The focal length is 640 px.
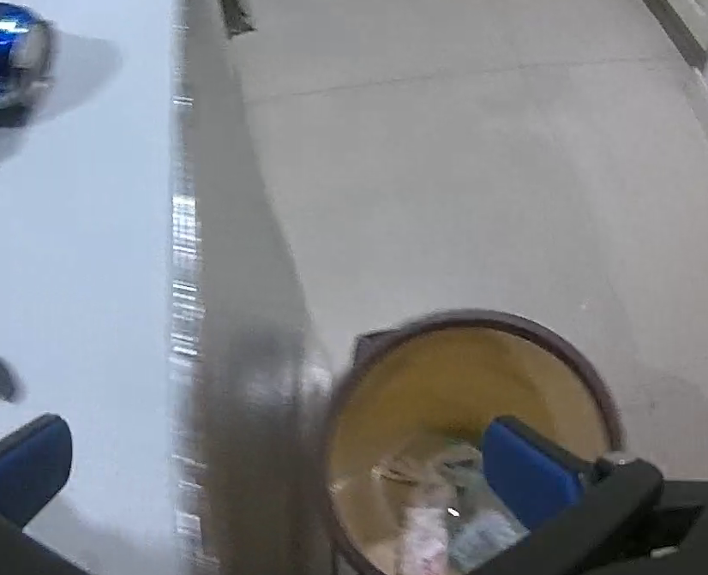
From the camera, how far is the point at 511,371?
0.578 metres

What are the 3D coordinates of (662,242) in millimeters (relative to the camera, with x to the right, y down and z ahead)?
(603, -83, 1139)

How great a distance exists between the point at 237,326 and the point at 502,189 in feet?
3.037

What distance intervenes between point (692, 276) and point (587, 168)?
0.999 ft

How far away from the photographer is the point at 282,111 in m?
1.322

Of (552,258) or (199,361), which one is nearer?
(199,361)

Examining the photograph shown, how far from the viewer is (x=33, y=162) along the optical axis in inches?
12.56

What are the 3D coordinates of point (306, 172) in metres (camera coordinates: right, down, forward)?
(-0.092, -0.226, 1.242)

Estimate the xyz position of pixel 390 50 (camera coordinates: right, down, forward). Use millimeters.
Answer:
(92, -545, 1400)

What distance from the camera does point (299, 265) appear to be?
1.141 meters

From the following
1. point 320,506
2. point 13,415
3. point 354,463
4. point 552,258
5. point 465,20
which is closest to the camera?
point 13,415

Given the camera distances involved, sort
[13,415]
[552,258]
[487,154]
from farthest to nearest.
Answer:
[487,154]
[552,258]
[13,415]

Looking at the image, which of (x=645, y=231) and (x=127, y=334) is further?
(x=645, y=231)

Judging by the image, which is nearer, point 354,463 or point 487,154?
point 354,463

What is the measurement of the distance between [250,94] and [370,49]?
301mm

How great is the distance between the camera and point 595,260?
1.127 meters

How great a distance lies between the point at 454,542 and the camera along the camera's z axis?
0.640m

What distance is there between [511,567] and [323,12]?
1.583 metres

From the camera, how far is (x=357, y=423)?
0.566 m

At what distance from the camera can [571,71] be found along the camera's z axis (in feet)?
4.434

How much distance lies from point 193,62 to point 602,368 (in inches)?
34.93

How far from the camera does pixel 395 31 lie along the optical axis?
4.697ft

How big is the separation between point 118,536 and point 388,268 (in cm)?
93.1
